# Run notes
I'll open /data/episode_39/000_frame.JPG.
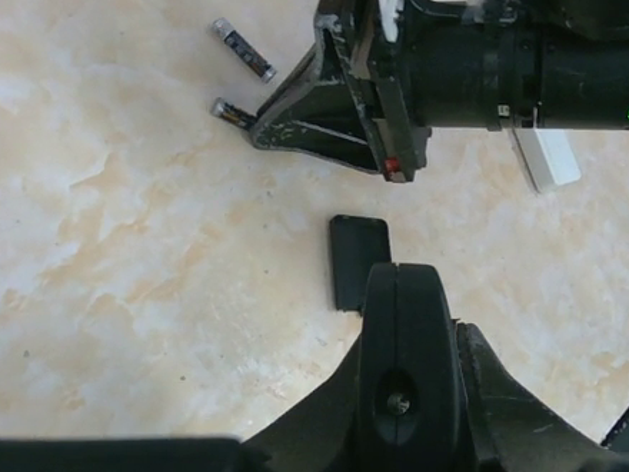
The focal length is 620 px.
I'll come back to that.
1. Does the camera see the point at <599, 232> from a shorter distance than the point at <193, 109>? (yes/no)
no
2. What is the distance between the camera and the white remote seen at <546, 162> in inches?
17.7 inches
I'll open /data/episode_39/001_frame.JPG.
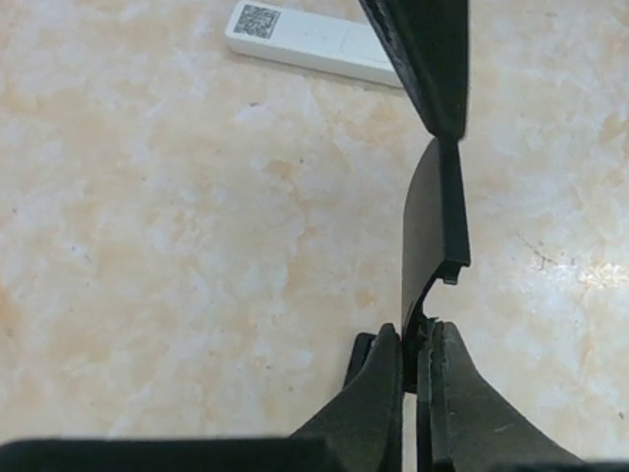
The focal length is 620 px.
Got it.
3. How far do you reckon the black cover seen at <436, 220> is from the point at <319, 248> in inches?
11.7 inches
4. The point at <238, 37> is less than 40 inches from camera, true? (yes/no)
yes
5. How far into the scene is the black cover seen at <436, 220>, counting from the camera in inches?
4.9 inches
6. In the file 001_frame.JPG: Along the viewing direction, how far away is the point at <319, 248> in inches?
16.6 inches
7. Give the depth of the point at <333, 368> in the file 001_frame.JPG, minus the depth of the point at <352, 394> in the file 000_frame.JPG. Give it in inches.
11.4 inches
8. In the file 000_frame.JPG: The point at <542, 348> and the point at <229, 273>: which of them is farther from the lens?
the point at <542, 348>
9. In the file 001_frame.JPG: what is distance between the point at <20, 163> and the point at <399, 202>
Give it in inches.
10.8 inches
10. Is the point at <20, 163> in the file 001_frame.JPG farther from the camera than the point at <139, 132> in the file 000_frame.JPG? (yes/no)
yes
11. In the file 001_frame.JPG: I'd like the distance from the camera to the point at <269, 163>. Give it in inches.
17.7 inches
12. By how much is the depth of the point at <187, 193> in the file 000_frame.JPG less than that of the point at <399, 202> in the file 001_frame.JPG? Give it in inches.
3.3 inches
